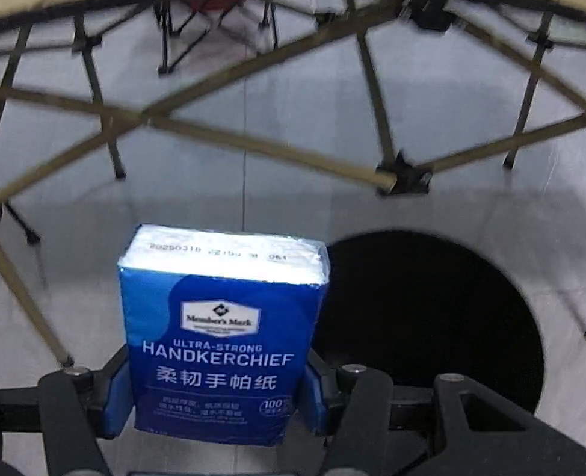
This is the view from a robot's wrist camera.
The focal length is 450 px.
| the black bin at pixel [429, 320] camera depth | 42.6 centimetres |
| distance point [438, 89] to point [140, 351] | 117.1 centimetres |
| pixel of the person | person not found |
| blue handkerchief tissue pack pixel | [222, 338] |
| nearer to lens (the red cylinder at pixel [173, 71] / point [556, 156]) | not in the image |
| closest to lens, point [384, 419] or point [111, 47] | point [384, 419] |
